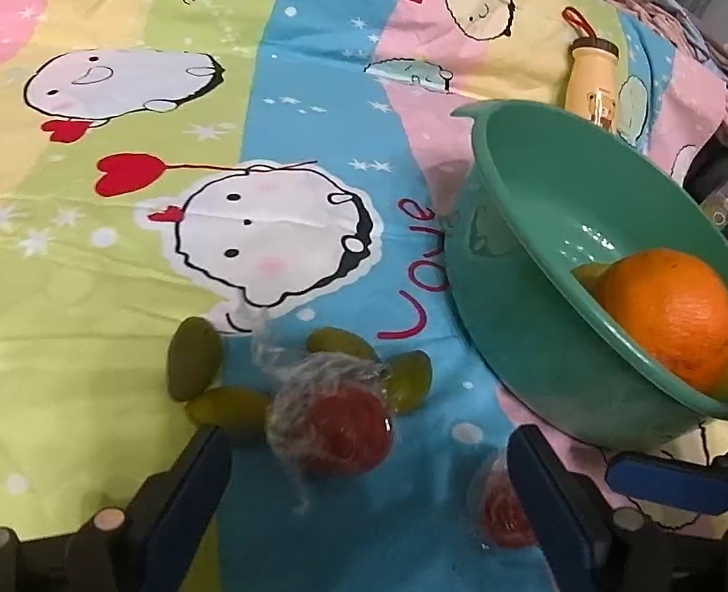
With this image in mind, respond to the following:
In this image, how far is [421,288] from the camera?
212mm

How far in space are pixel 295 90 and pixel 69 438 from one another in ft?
0.988

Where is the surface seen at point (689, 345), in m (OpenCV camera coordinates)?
(0.107, 0.015, 0.113)

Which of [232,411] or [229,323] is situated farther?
[229,323]

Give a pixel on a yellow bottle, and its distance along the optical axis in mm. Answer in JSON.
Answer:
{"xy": [591, 83], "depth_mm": 422}

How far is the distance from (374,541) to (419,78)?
0.465m

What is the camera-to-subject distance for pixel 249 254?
7.62 inches

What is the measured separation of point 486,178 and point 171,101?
9.15 inches

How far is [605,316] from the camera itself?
0.122 meters

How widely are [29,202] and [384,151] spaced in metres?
0.228

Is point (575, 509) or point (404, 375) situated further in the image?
point (404, 375)

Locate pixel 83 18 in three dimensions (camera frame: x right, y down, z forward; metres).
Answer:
(-0.283, -0.282, 0.303)

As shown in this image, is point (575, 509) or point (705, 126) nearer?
point (575, 509)

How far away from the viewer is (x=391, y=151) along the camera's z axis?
29.4 cm

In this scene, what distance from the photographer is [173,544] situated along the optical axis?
0.071 meters

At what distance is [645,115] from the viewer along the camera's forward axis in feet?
1.760

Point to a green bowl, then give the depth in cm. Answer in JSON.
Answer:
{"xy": [517, 250], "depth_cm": 14.8}

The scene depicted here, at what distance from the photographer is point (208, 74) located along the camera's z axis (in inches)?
11.90

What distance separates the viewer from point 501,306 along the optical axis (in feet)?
0.547
